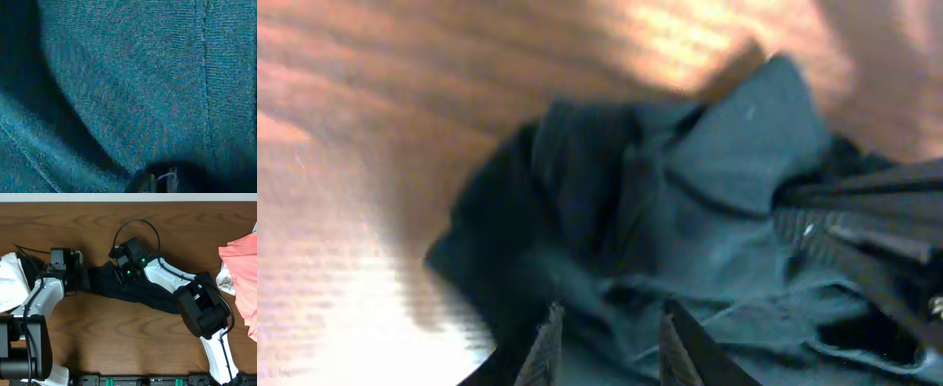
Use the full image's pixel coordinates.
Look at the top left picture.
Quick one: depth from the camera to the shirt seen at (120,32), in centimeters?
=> about 8.9 centimeters
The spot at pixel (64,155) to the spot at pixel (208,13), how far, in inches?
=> about 2.0 inches
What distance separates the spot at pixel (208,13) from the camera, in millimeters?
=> about 75 millimeters
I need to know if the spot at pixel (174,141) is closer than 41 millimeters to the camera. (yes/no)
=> no
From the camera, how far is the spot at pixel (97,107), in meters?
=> about 0.096 meters
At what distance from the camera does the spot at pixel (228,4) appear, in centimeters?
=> about 7.3 centimeters
